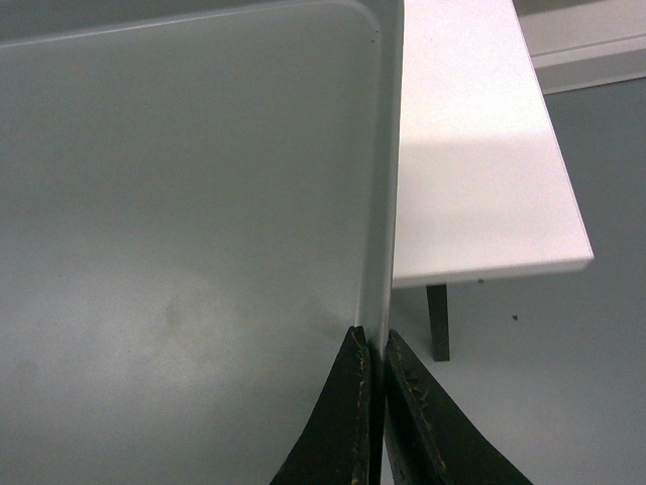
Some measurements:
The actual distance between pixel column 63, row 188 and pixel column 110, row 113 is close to 35 millimeters.
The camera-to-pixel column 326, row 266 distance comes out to 114 millimeters.
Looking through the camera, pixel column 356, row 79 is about 141 millimeters away.
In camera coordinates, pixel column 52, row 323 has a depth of 123 millimeters.
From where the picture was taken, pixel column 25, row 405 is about 117 millimeters away.
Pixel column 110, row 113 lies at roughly 155 millimeters from the camera.
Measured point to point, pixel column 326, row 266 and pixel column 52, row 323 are 86 millimeters apart.
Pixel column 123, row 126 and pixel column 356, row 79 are 88 millimeters apart.
